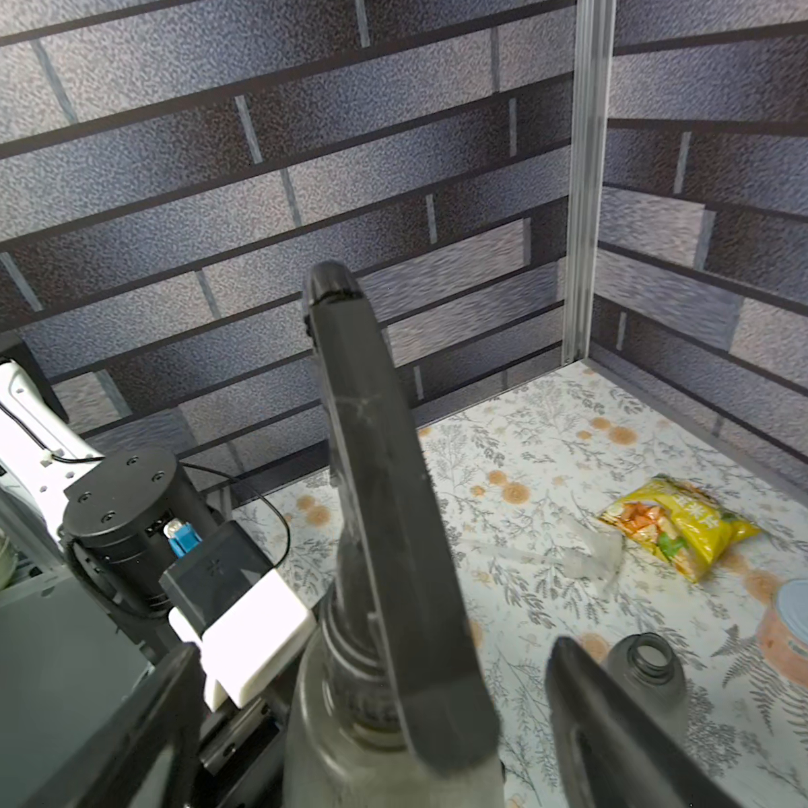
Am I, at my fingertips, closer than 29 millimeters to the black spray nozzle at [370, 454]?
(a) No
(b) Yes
(a)
